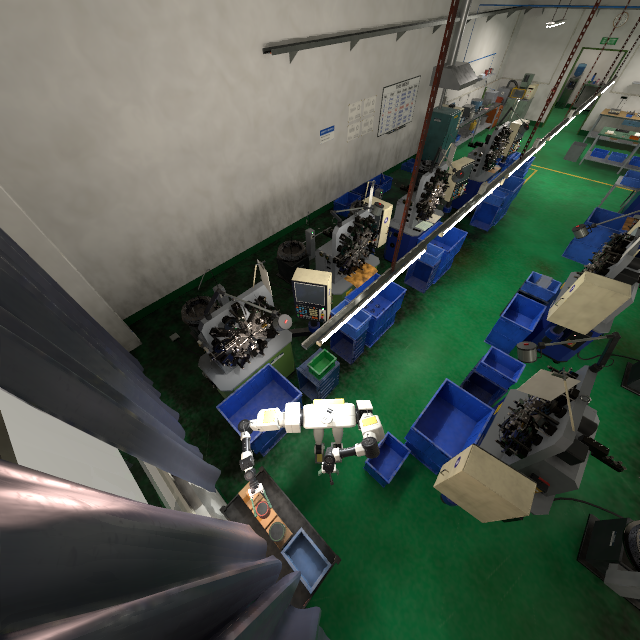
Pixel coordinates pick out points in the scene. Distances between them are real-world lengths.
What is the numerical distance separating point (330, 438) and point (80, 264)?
3.923 m

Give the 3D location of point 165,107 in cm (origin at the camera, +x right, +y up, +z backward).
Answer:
(-190.5, 261.9, -342.0)

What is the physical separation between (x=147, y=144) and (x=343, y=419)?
4.017 meters

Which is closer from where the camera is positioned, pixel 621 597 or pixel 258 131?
pixel 621 597

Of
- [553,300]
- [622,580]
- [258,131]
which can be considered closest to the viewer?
[622,580]

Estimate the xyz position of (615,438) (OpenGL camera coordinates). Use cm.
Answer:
(353.5, -141.8, -331.9)

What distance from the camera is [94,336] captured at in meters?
1.936

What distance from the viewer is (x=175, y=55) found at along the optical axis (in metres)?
3.235

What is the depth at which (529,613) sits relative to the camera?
2421mm

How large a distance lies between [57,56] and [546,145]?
40.184ft

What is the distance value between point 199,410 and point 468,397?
3.250 metres

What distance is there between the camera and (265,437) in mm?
2884

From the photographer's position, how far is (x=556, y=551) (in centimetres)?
267.8

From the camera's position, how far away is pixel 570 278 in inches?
152.47

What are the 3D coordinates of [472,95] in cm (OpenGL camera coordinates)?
(504.2, 742.2, -917.2)

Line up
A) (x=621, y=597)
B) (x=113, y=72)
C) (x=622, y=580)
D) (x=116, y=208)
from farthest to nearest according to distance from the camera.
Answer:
(x=116, y=208)
(x=113, y=72)
(x=621, y=597)
(x=622, y=580)

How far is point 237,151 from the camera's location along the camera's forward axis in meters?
4.370

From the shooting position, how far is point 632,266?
3102 mm

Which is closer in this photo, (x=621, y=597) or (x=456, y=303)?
(x=621, y=597)

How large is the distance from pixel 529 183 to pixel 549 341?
6.219 m

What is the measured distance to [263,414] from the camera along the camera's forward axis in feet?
7.274

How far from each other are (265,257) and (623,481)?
596.7 cm

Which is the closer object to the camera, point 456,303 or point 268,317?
point 268,317
